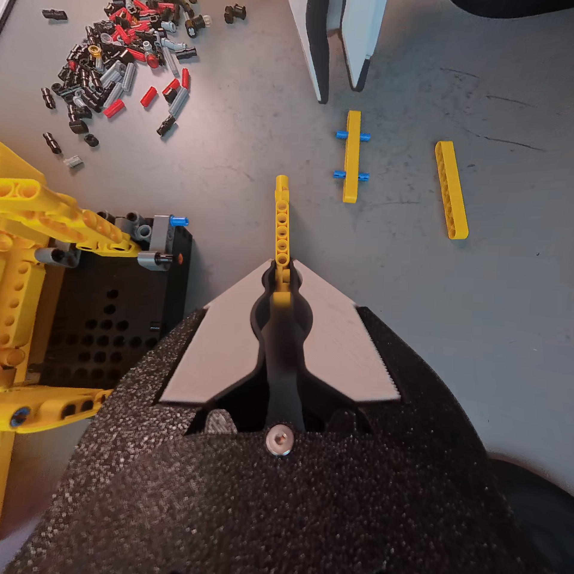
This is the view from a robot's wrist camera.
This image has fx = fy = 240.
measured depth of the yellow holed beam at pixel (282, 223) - 5.3 inches
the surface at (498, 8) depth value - 7.5 inches
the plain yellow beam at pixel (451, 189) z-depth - 6.2 inches
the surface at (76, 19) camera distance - 7.8 inches
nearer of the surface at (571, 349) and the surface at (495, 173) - the surface at (571, 349)
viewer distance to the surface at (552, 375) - 5.5 inches
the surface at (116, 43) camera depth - 7.4 inches
